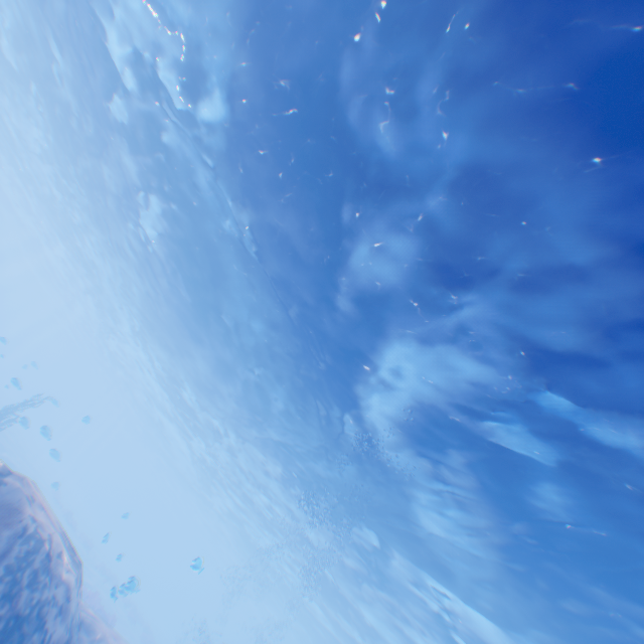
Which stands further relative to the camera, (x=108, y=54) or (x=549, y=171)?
(x=108, y=54)

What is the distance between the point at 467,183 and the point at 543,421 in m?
6.78

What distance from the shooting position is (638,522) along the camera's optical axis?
27.8 ft

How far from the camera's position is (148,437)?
59438mm

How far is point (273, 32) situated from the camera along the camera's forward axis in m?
9.33

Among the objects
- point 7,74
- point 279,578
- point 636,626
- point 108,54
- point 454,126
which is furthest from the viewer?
point 279,578

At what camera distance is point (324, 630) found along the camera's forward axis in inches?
1379

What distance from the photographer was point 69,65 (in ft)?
59.8

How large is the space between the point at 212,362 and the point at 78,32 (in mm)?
19302

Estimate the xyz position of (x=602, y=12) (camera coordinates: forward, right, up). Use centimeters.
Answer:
(535, 466, 514)

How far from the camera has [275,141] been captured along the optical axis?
10969mm

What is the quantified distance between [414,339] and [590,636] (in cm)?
1209

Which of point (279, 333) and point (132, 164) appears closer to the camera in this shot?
point (279, 333)

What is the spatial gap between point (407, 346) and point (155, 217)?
16925 millimetres

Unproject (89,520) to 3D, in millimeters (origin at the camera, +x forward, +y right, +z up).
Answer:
(49781, -36014, -30724)

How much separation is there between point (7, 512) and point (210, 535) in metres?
69.3

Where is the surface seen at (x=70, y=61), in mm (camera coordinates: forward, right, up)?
(17969, -14010, 14515)

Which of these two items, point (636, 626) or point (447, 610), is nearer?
point (636, 626)

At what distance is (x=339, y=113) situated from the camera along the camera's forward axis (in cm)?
905

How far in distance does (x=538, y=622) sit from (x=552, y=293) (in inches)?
540

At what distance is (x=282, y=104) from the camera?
10156 mm

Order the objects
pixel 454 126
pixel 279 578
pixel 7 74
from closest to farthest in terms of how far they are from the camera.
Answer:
pixel 454 126 → pixel 7 74 → pixel 279 578

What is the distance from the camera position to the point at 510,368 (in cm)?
897
